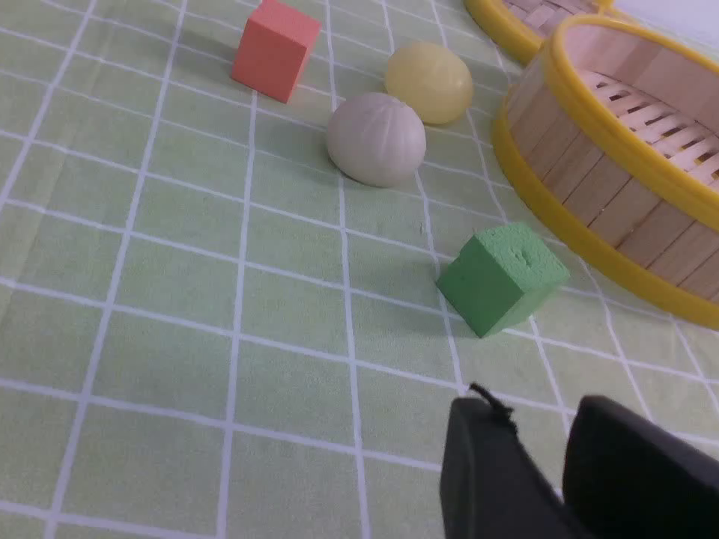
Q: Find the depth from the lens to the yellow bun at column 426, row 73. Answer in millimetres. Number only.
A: 388
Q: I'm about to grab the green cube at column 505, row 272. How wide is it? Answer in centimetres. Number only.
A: 4.8
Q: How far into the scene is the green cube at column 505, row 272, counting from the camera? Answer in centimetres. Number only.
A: 28.0
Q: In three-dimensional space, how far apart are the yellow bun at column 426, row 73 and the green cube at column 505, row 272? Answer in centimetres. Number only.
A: 15.8
